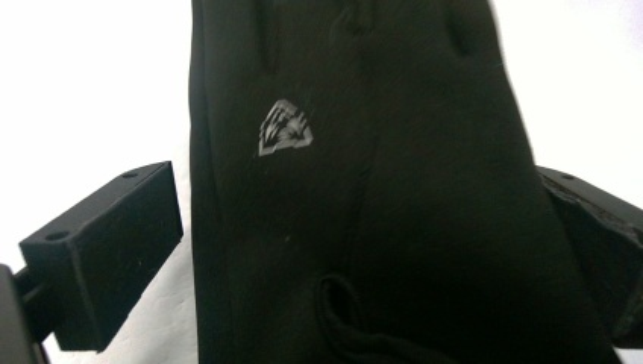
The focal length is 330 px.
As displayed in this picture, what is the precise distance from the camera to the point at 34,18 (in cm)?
13.5

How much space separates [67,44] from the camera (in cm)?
13.2

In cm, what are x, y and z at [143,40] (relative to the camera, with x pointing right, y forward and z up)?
(-7.3, 13.4, 5.9)

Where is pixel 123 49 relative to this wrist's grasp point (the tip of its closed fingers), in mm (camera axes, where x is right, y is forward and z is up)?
(-85, 25, 49)

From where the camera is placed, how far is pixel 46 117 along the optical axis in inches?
4.81

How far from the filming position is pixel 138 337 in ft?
0.309

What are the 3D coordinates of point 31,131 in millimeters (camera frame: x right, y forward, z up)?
(-107, 120, 19)

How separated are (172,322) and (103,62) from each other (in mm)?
105

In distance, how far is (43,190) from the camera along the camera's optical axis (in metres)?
0.113

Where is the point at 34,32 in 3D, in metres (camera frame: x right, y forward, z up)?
(-0.117, 0.133, 0.061)

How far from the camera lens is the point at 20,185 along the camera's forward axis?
113mm

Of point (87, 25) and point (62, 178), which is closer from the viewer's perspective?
point (62, 178)

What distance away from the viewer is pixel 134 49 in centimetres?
13.3

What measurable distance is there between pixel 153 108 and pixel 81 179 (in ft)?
0.115

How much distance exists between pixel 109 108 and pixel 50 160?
2.7cm

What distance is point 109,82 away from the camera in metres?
0.128

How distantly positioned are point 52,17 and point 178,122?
8.0cm

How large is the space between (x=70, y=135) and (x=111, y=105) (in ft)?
0.059

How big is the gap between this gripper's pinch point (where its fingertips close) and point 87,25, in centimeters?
12.2

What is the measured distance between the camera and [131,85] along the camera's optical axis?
12.8cm
